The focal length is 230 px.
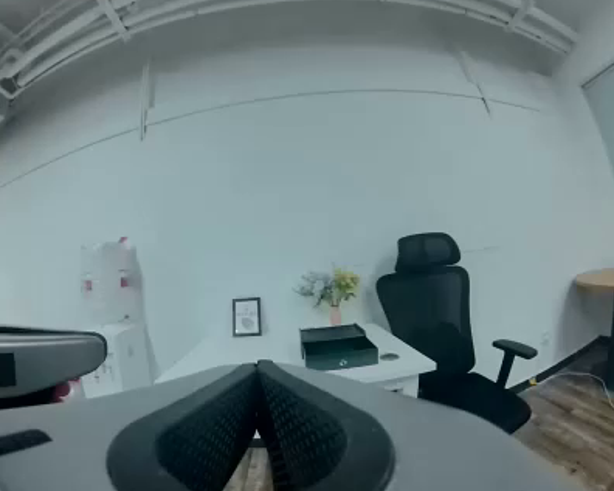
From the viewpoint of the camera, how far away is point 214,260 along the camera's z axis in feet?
3.973

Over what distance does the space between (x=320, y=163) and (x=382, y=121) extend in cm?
50.3

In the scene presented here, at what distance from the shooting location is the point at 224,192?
49.12 inches

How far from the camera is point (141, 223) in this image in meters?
1.183

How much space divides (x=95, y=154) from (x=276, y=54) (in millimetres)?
1487

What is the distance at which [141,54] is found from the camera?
4.204 ft

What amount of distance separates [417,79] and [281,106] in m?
1.003

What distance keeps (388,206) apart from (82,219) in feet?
6.488

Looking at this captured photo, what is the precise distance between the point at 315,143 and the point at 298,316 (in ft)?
3.234

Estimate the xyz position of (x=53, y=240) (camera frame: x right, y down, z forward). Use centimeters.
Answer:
(-182.7, -4.1, 109.7)

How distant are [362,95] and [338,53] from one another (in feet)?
1.303

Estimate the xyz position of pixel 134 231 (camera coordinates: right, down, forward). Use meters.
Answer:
(-1.041, -0.090, 1.174)

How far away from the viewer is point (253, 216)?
125.2 cm

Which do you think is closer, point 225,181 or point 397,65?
point 225,181

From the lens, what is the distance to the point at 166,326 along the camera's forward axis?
3.769 ft

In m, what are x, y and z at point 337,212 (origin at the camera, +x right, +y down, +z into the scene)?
(0.167, -0.177, 1.295)

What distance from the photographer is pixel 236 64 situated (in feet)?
4.381

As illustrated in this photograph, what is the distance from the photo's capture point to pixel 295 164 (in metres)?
1.299

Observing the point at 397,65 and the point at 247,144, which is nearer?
the point at 247,144

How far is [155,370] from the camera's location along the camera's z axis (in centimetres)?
111.3

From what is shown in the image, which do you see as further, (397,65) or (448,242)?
(397,65)
